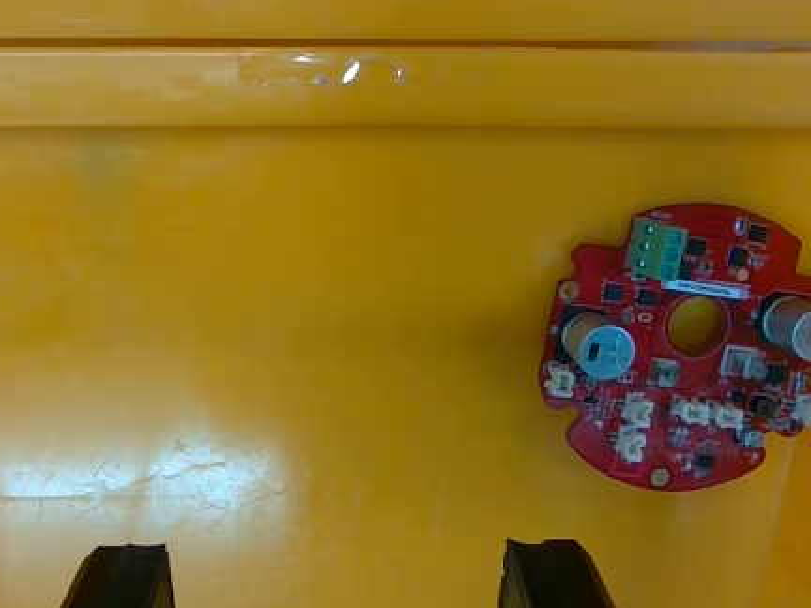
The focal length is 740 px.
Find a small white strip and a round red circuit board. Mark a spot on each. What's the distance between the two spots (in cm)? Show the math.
Small white strip: pixel (699, 284), depth ≈ 22.2 cm
Round red circuit board: pixel (686, 346), depth ≈ 22.8 cm
Difference in the image plane ≈ 2.0 cm
Depth difference = 22.8 - 22.2 = 0.6 cm
Straight-line distance = √(difference in the image plane² + depth difference²) = √(2.0² + 0.6²) = 2.1 cm
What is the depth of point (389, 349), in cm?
23.1
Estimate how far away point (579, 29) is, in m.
0.140
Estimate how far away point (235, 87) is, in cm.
14.1
